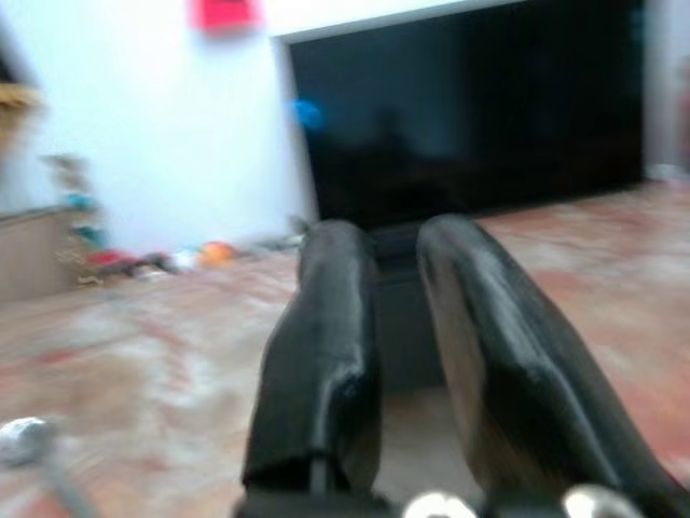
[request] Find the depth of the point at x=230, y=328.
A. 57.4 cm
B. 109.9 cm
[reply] A
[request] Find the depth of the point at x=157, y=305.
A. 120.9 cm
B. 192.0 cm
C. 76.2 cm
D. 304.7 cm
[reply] C
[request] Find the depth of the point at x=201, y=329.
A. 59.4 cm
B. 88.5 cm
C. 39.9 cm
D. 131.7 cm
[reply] A
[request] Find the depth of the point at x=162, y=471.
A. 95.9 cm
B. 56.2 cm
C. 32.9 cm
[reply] C
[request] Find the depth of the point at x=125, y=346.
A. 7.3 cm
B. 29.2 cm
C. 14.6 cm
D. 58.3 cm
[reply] D
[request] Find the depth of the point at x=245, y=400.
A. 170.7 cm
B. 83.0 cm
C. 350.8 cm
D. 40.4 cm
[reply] D
